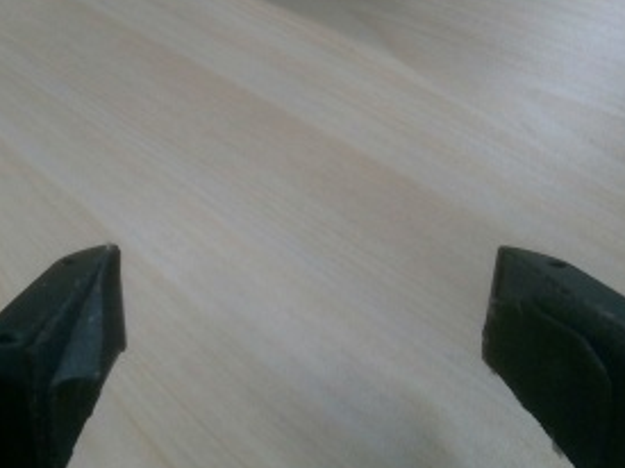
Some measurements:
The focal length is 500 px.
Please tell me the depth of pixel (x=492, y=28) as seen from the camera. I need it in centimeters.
The camera is 22.6 cm from pixel (x=492, y=28).
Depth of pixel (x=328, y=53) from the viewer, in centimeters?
That's 21.7 cm.
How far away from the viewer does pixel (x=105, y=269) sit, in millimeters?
Estimated at 84 mm.
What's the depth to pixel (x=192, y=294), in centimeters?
15.3 cm or so.
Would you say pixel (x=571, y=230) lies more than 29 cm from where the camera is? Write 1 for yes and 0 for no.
0
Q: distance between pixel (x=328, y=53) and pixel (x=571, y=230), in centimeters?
roughly 11.9 cm
